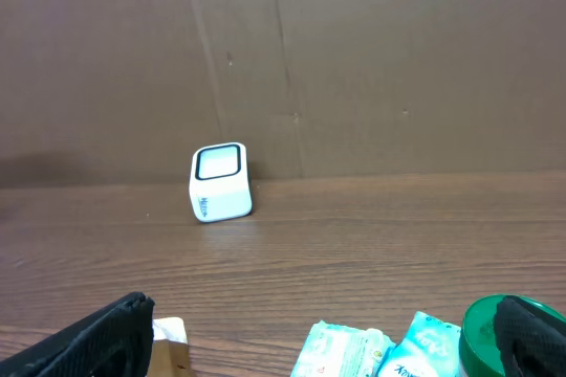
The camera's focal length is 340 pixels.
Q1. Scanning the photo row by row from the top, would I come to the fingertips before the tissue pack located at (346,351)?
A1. Yes.

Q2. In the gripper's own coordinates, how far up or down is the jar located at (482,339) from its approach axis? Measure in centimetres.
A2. Move the gripper 8.3 cm down.

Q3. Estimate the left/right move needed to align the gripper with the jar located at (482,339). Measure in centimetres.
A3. That's 8.2 cm right.

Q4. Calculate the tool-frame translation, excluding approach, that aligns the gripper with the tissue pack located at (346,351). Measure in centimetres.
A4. It's 1.0 cm right and 15.7 cm down.

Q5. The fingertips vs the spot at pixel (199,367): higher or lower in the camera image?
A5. The fingertips are higher in the camera image.

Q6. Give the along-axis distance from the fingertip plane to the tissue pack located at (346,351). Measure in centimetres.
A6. Still 11.7 cm.

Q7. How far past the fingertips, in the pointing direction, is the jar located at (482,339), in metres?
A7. Approx. 0.063 m.

